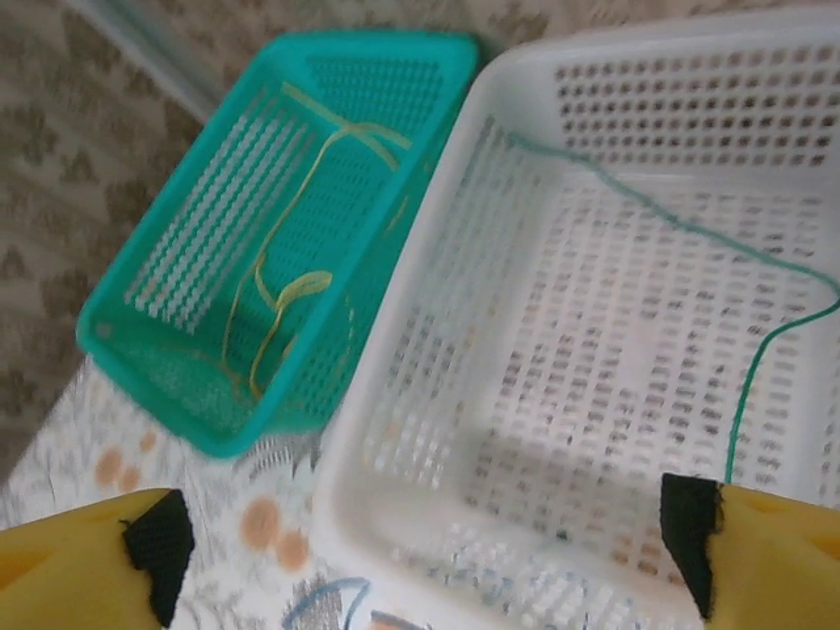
| distance from fingertips to the white basket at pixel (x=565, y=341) (meters) | 0.284 |
